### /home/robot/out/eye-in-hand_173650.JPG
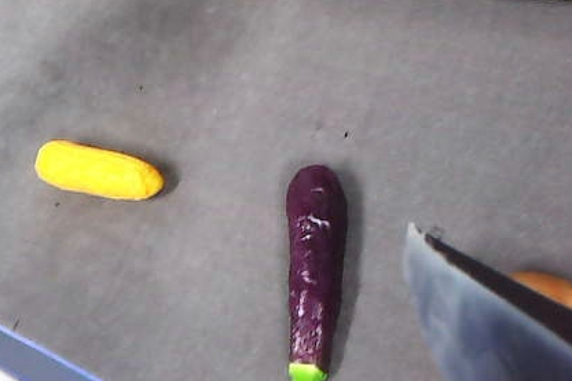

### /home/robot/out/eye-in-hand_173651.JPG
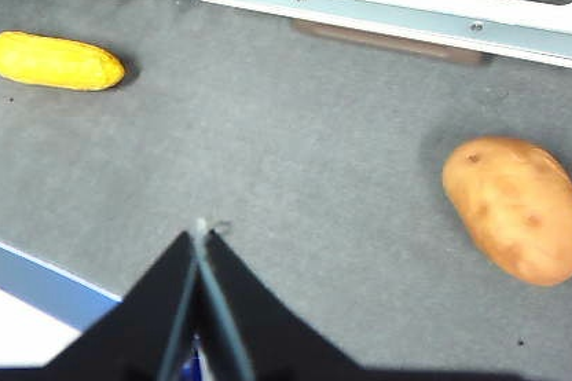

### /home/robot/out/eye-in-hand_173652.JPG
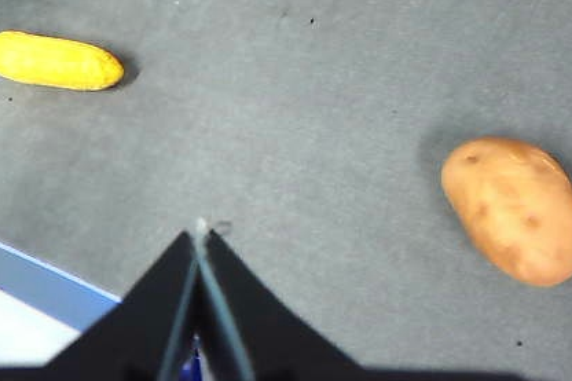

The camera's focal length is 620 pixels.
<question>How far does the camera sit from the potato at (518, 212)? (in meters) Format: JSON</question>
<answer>{"result_m": 0.335}</answer>
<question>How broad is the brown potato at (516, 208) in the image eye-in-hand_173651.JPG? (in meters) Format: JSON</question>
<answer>{"result_m": 0.061}</answer>
